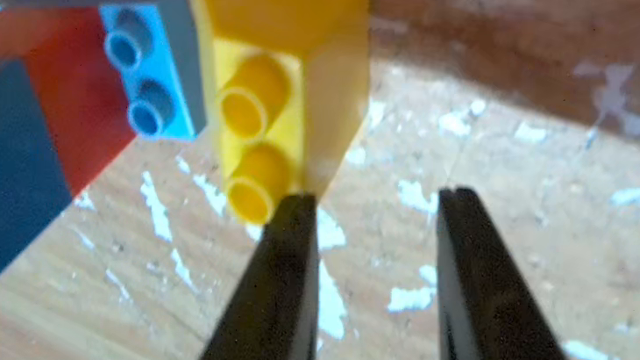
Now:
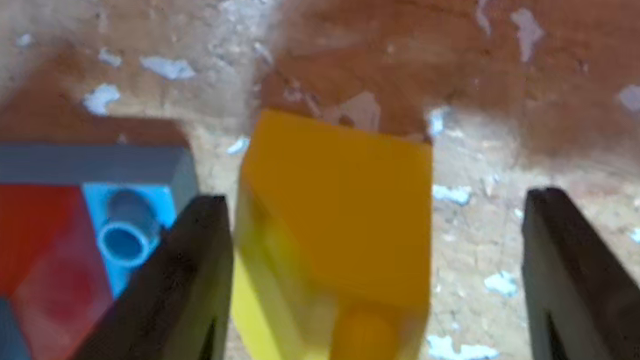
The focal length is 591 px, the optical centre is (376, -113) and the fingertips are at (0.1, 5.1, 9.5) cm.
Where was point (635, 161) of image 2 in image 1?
out of view
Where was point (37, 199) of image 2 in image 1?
[65, 16]
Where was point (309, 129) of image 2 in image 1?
out of view
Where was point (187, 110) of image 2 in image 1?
out of view
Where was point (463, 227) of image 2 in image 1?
[408, 61]
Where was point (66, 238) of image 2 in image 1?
[84, 47]
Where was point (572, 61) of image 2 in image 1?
out of view
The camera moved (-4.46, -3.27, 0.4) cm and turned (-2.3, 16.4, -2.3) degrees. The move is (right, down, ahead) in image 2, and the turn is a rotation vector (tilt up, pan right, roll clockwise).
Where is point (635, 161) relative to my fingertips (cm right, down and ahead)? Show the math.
In image 1: out of view, so can't triangulate
Depth by eye ≈ 10.3 cm
Right of the camera ≈ 4.5 cm
Down from the camera ≈ 4.5 cm
Offset = (right, down, depth) − fingertips = (4.5, 4.5, 10.3) − (0.1, 5.1, 9.5) = (4.4, -0.6, 0.8) cm
Would closing now pinch that exact spot? maybe
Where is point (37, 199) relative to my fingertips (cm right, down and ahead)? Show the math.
In image 1: (65, 16)
Lens distortion: small
Corrected for the turn = (65, 16) rotated by (2.3, -16.4, 2.3) degrees = (-200, -1)
Parallax in x = -200 − 37 = -237 px
Pixels from centre = -200 − 376 = -576 px
Depth = (focal length × move right − pixels from centre × move ahead) / parallax = (591 × (-4.46) − (-576) × 0.4) / (-237) = (-2635.86 − (-230.4)) / (-237) = -2405.46 / (-237) = 10.1 cm
Right of the camera ≈ -5.8 cm
Down from the camera ≈ 5.0 cm
Offset = (right, down, depth) − fingertips = (-5.8, 5.0, 10.1) − (0.1, 5.1, 9.5) = (-5.9, -0.1, 0.6) cm
Would closing now pinch that exact spot? no
